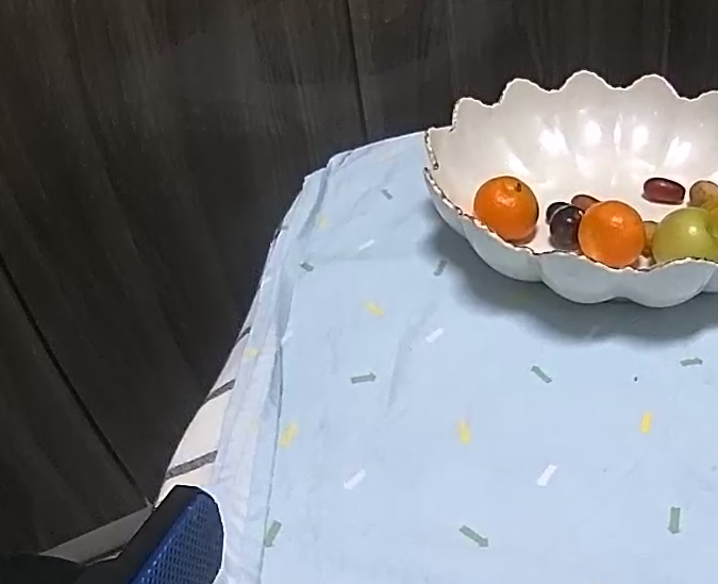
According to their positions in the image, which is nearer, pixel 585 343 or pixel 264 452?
pixel 264 452

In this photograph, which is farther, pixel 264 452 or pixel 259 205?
pixel 259 205

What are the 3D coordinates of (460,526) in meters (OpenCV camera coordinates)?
(0.044, 0.108, 0.284)

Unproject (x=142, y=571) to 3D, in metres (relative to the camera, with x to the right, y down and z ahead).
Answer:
(-0.033, 0.040, 0.086)

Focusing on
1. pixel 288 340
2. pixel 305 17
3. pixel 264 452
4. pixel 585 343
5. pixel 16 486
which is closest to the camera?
pixel 264 452

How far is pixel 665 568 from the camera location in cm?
24.2

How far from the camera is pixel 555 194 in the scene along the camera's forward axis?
48.9 centimetres

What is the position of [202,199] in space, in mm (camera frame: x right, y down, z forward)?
(-155, -89, 626)

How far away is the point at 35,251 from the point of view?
57.6 centimetres

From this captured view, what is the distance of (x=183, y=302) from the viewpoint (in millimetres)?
673

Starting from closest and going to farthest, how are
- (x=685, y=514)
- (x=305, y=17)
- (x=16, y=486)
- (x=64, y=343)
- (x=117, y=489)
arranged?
(x=685, y=514) < (x=305, y=17) < (x=64, y=343) < (x=16, y=486) < (x=117, y=489)

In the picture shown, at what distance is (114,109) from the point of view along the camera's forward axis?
1.785ft

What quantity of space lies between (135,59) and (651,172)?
0.452 m

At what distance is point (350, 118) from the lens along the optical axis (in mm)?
645

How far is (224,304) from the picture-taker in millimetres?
698

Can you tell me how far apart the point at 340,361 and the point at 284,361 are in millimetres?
34

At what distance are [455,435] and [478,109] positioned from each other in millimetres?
282

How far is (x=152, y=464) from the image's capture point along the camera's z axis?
2.499ft

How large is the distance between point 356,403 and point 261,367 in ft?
0.223

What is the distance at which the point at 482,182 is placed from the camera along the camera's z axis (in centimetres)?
48.1

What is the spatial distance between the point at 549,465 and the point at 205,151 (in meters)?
0.441

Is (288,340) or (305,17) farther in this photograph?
(305,17)

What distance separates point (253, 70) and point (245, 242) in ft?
0.581
